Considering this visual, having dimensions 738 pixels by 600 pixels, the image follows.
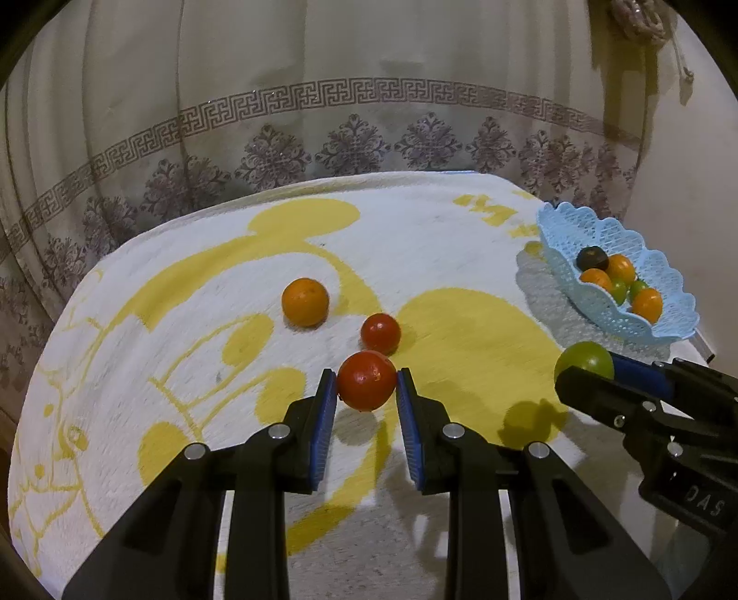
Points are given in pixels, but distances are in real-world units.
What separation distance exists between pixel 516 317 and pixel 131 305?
1.296 feet

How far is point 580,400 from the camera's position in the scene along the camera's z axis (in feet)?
0.315

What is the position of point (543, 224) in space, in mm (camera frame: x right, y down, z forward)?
(188, -85, 249)

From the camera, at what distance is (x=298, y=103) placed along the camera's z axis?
38.6cm

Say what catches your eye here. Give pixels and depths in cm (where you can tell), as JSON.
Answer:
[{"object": "patterned curtain", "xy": [323, 116], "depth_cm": 41.1}, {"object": "red tomato", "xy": [367, 380], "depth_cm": 11.6}, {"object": "basket", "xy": [664, 330]}]

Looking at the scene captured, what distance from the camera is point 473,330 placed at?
0.712 feet

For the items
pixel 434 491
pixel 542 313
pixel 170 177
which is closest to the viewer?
pixel 434 491

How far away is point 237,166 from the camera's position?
1.392 ft

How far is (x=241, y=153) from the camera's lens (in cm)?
41.2

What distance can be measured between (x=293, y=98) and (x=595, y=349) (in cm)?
52.1

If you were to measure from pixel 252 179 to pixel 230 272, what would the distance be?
0.879 ft

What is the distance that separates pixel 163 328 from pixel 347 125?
434 millimetres

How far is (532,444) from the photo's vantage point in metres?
0.067

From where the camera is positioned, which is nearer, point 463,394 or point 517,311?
point 463,394

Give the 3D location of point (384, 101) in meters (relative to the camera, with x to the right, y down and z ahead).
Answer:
(0.035, -0.373, 0.422)

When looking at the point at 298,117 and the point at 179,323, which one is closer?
the point at 179,323

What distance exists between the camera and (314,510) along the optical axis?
12.8 cm

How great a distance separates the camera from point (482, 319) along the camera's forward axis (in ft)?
0.737
